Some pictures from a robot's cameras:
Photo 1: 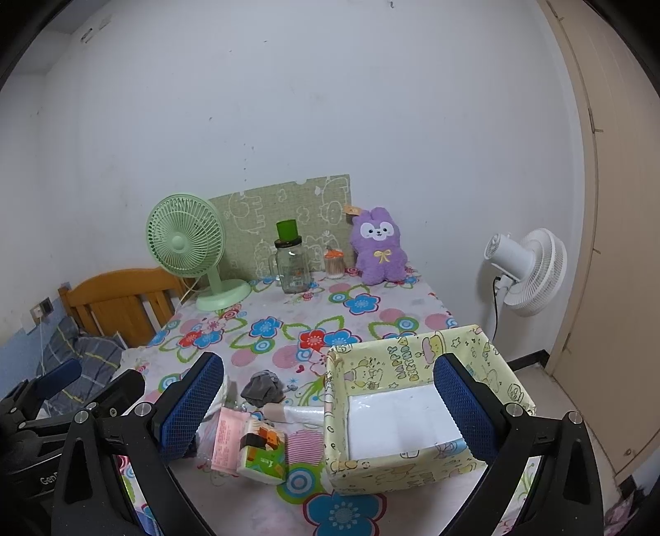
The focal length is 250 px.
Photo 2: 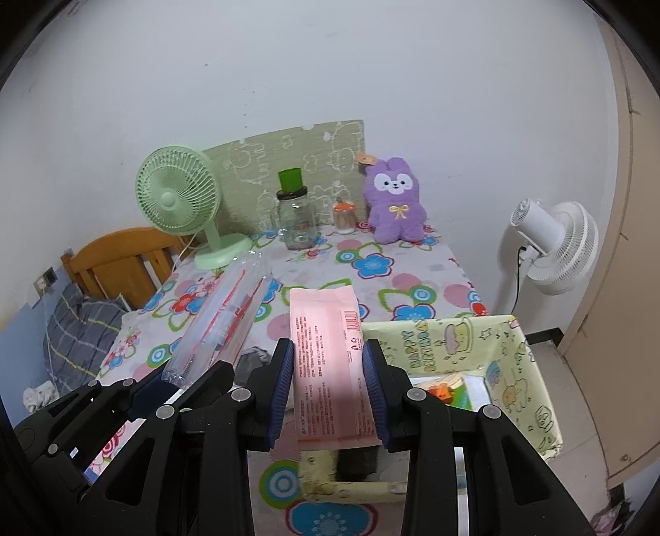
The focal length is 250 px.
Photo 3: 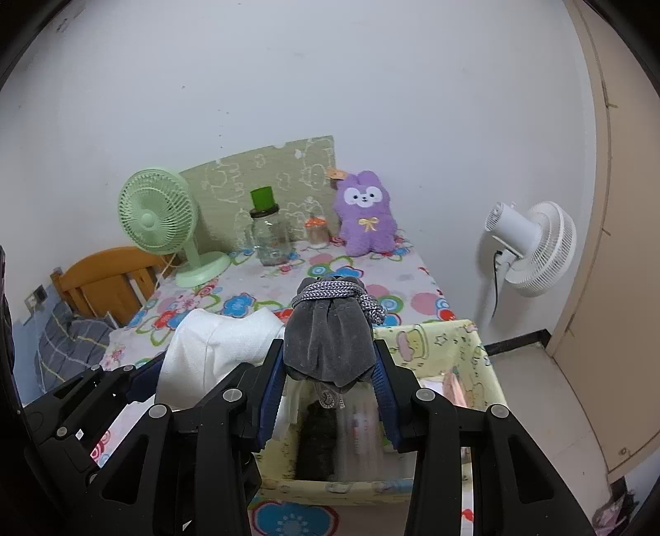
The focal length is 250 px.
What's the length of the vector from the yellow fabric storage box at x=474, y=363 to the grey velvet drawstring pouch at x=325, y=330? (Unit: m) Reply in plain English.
The grey velvet drawstring pouch at x=325, y=330 lies at a distance from the yellow fabric storage box at x=474, y=363 of about 0.172 metres.
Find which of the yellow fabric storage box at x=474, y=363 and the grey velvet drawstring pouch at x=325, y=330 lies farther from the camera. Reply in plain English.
Of the pair the yellow fabric storage box at x=474, y=363 and the grey velvet drawstring pouch at x=325, y=330, the one farther out is the yellow fabric storage box.
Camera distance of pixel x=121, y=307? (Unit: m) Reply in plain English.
Relative to the camera, pixel x=121, y=307 sits at a depth of 0.830 metres.
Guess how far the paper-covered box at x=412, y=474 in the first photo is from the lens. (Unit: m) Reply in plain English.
The paper-covered box at x=412, y=474 in the first photo appears at a camera distance of 0.169 metres.
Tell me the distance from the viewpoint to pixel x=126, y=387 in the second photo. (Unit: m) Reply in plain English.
Pixel x=126, y=387 in the second photo sits 0.091 metres from the camera.
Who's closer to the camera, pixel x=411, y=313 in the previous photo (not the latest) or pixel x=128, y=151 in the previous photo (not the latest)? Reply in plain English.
Comparing pixel x=411, y=313 in the previous photo (not the latest) and pixel x=128, y=151 in the previous photo (not the latest), the smaller distance from the camera belongs to pixel x=411, y=313 in the previous photo (not the latest).
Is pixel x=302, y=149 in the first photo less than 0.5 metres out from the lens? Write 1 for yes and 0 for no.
0
